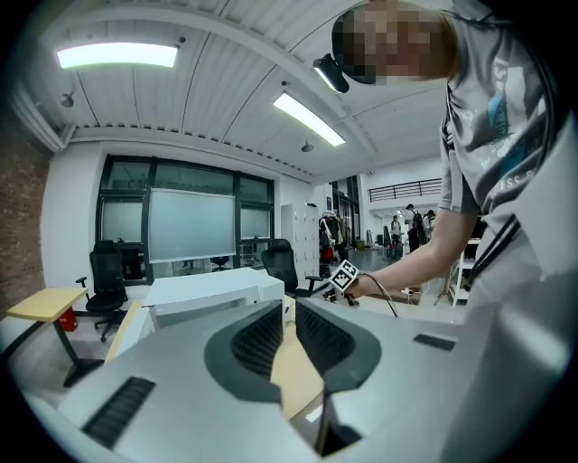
Operator: How far does the camera sit from pixel 390,146?
Robot: Approx. 218 centimeters
Operator: Camera-to-pixel 286,192 range?
Robot: Approx. 336 centimeters
Operator: What's the depth to pixel 273,186?
Robot: Approx. 342 centimeters
Operator: What is the depth value of pixel 354,144?
Robot: Approx. 230 centimeters
Operator: Give me the range from the camera to pixel 231,245.
Robot: Approx. 274 centimeters
